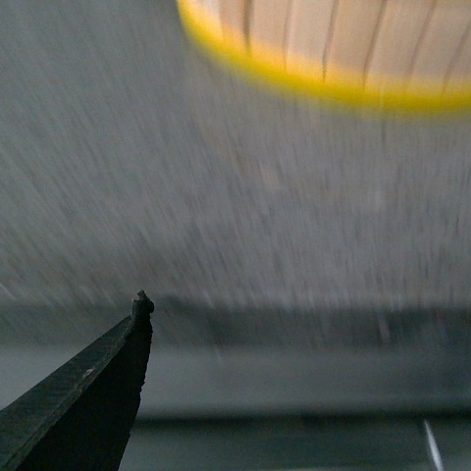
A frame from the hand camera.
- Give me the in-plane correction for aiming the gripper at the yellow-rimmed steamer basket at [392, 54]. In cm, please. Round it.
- Shift it 4 cm right and 6 cm up.
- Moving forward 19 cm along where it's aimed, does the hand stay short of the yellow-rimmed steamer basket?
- No.
